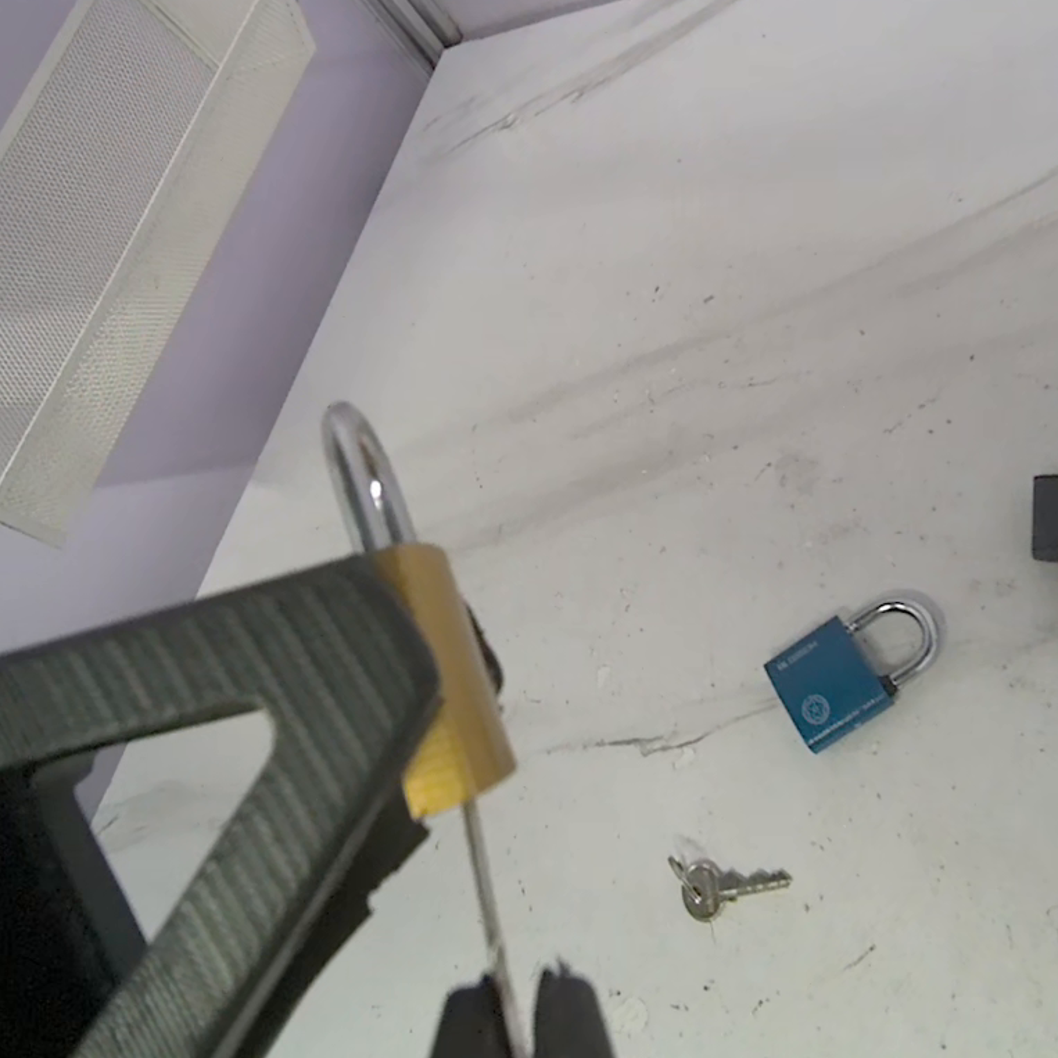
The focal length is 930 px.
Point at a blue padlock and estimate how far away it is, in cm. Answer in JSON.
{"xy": [836, 692], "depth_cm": 34.7}
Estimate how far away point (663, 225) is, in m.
0.523
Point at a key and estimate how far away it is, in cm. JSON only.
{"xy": [716, 883], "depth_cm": 35.8}
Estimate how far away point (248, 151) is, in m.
0.549
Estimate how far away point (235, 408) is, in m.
0.702
